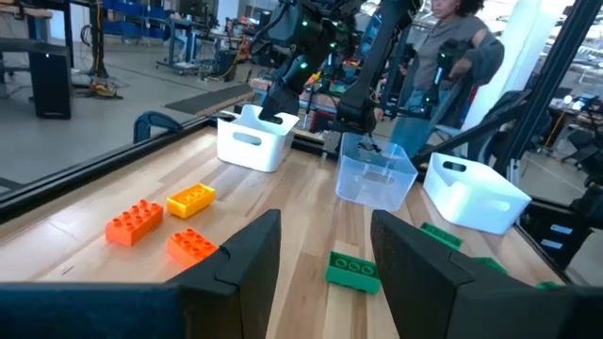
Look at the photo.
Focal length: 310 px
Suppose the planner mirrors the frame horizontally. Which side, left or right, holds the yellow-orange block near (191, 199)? right
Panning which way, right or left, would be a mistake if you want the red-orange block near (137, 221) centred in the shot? right
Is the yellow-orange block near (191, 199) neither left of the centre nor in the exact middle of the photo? no
